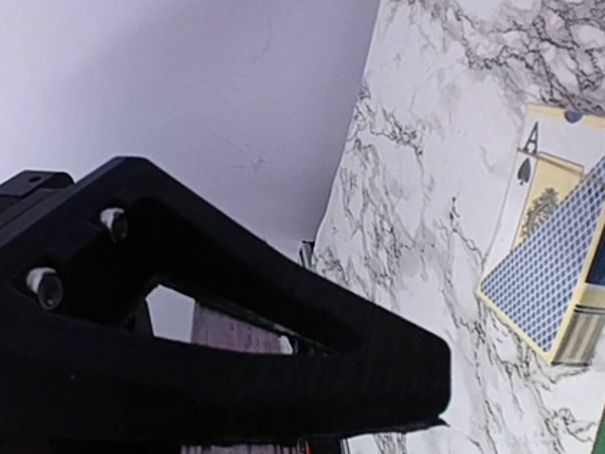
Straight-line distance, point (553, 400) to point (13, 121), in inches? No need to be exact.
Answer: 23 in.
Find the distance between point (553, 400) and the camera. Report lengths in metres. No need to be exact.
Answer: 0.18 m.
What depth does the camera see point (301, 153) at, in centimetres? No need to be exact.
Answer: 58 cm.
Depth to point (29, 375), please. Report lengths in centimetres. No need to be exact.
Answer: 6 cm.
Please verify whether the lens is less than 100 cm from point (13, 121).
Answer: Yes.
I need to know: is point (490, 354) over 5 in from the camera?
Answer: Yes.
